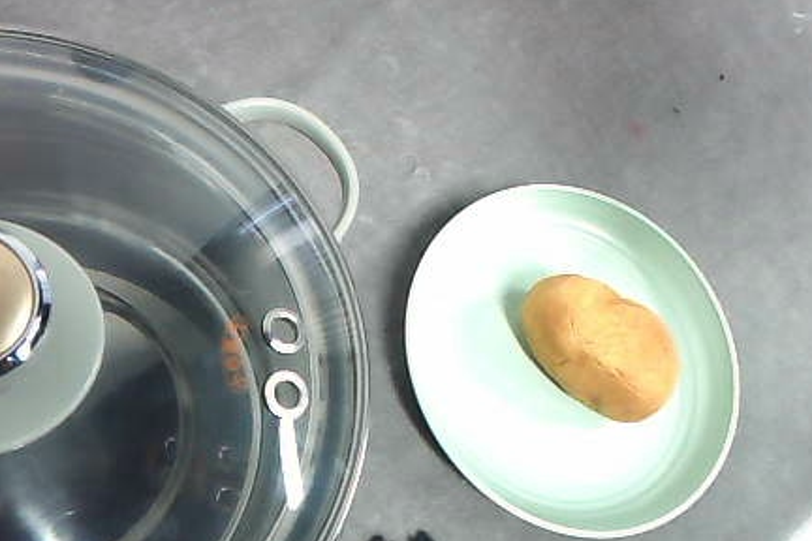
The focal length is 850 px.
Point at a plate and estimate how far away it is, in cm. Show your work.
Location: (581, 474)
Edge pixels: (572, 188), (572, 534)
Size in the image = 534 - 188 = 346 px
Real size ≈ 20.3 cm
Distance from the camera = focal length * real size / size in the image = 850 * 20.3 / 346 = 49.9 cm
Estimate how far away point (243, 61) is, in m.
0.494
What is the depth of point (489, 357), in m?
0.485
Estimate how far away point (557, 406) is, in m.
0.488
